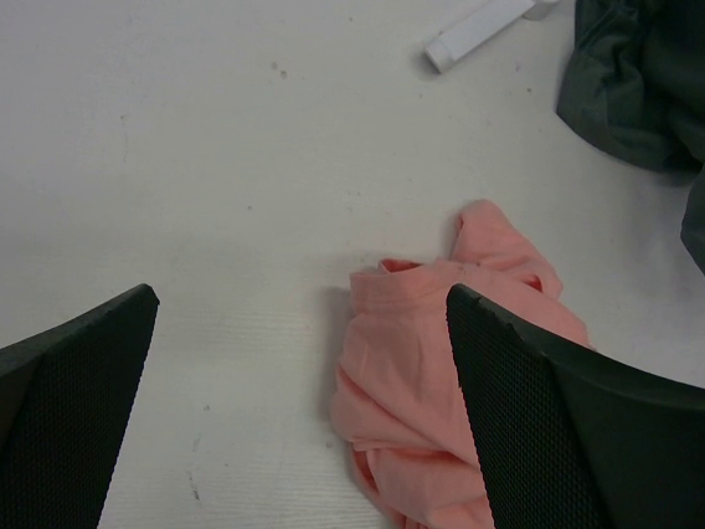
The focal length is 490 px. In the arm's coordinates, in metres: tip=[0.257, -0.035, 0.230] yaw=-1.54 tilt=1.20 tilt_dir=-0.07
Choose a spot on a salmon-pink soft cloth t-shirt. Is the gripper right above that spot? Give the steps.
Salmon-pink soft cloth t-shirt: at (397, 407)
Going straight down, the gripper lands at: (234, 371)
Gap right in the picture ≈ 0.096 m
Gap up in the picture ≈ -0.026 m
Picture right, in the arm's axes = (cos(yaw), sin(yaw)) = (cos(-1.54), sin(-1.54)) = (0.031, -1.000)
Picture up, in the arm's axes = (-sin(yaw), cos(yaw)) = (1.000, 0.031)
Move = gap right × picture right + gap up × picture up = 0.096 × (0.031, -1.000) + (-0.026) × (1.000, 0.031) = (-0.023, -0.097) m
Goal = tip + move = (0.257, -0.035) + (-0.023, -0.097) = (0.234, -0.132) m
Distance to move = √((-0.023)² + (-0.097)²) = 0.100 m
Lined up (within 0.02 m)? 0.100 ≥ 0.02, so no
